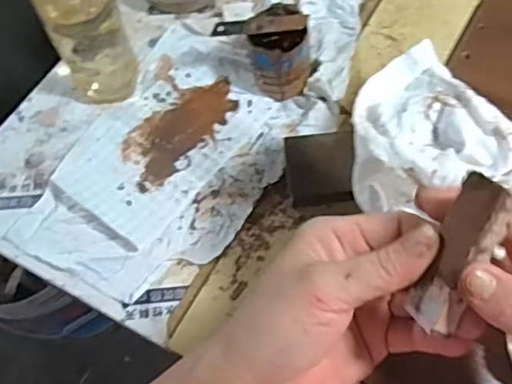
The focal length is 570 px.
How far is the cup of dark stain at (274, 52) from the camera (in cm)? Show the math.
Edge pixels: (274, 4), (285, 100)
Actual size ≈ 10.5 cm
Size in pixels = √((285 - 274)² + (100 - 4)²) = 97 px
Distance from the camera = focal length × actual size / size in pixels = 570 × 10.5 / 97 = 61.7 cm
